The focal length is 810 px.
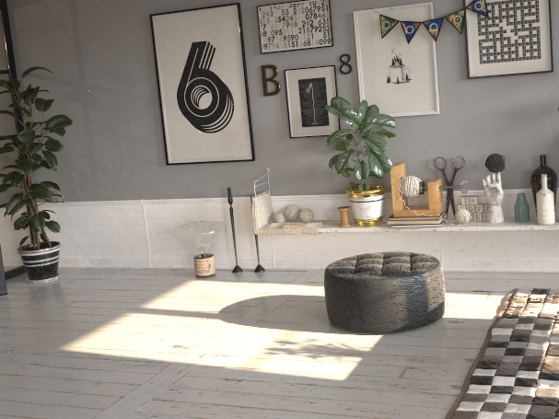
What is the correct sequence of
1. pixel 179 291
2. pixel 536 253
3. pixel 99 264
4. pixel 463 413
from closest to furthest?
pixel 463 413 → pixel 536 253 → pixel 179 291 → pixel 99 264

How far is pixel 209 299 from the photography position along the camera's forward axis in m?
5.84

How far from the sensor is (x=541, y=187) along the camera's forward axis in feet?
18.0

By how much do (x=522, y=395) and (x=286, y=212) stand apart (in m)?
3.00

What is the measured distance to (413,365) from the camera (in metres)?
4.20

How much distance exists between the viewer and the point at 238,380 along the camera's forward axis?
4.22 metres

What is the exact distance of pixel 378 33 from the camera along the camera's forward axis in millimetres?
5906

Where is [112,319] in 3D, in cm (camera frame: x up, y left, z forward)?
(-75, 114, 559)

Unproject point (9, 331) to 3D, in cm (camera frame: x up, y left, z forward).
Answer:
(-82, 181, 552)

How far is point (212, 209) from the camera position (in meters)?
6.75

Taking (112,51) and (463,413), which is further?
(112,51)

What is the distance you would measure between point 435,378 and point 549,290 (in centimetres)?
160

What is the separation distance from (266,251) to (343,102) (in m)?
1.53

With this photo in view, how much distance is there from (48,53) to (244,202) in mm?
2222

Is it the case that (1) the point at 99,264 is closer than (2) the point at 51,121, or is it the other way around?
(2) the point at 51,121

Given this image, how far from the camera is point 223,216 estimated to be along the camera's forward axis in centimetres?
672

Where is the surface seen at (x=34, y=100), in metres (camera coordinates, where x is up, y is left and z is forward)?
(0.90, 2.03, 6.78)

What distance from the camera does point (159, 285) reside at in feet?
21.0

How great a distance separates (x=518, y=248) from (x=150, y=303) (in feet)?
8.76

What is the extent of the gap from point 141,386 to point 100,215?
10.5 feet

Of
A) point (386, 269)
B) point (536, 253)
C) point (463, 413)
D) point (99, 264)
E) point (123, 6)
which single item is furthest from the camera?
point (99, 264)

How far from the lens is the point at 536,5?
5439mm
